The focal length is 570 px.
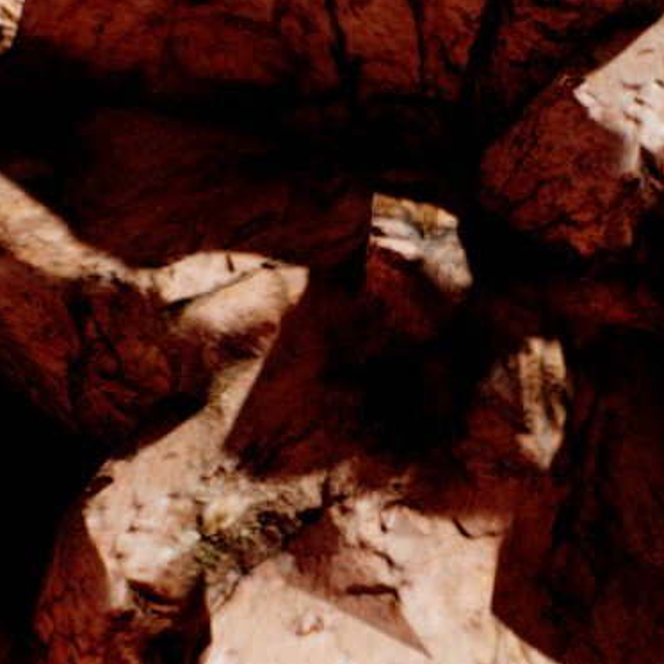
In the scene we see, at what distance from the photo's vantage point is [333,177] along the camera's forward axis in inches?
714

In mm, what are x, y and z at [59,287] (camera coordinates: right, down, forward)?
(-7006, -1098, 16540)

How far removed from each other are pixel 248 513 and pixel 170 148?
36.9 ft

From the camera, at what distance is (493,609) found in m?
12.0

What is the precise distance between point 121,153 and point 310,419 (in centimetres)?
987

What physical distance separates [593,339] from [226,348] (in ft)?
31.4

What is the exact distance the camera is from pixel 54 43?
20712mm

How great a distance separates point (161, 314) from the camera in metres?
15.8

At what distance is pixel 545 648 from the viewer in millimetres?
11289

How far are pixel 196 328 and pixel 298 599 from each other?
23.5ft

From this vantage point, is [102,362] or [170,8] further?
[170,8]

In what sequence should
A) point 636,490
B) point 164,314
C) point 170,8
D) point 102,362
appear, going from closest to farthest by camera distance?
1. point 636,490
2. point 164,314
3. point 102,362
4. point 170,8

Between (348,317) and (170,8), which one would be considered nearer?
(348,317)

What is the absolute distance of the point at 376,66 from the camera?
757 inches

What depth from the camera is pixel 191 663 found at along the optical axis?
44.0 feet

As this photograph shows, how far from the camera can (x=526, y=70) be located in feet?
54.2

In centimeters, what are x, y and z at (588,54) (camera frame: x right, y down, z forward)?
(696, -748, 1489)

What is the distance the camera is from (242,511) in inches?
566

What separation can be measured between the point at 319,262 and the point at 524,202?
588cm

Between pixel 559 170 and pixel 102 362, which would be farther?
pixel 102 362

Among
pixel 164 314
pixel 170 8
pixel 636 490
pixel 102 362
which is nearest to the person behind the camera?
pixel 636 490

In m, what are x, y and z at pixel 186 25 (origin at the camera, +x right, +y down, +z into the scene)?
(-4.53, -9.89, 20.18)

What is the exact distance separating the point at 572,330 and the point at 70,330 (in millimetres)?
13574
